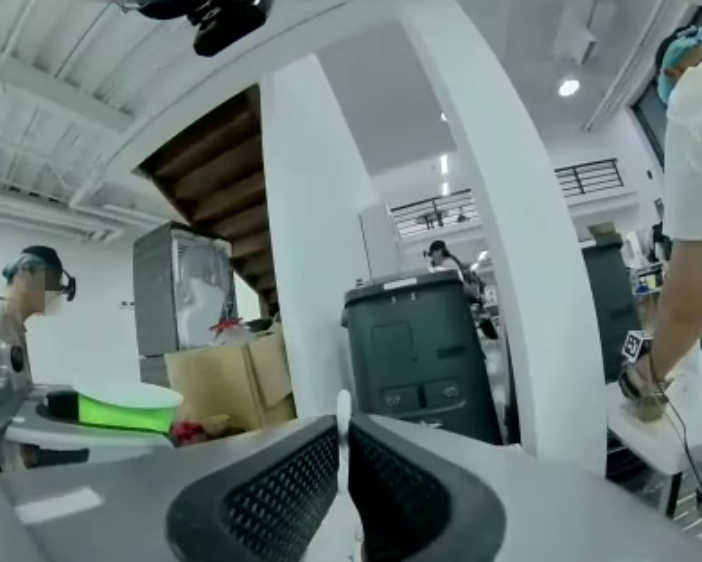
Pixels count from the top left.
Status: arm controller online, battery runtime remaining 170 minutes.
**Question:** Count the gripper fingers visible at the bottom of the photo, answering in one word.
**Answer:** Two

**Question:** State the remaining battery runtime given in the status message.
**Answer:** The remaining battery runtime is 170 minutes.

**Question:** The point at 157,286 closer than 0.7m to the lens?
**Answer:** no

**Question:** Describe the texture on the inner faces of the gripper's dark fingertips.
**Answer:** a grid of small raised bumps

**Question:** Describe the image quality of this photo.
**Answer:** The image is somewhat soft and grainy, with wide-angle distortion that bends straight lines.

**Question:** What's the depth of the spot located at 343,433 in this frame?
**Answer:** 0.10m

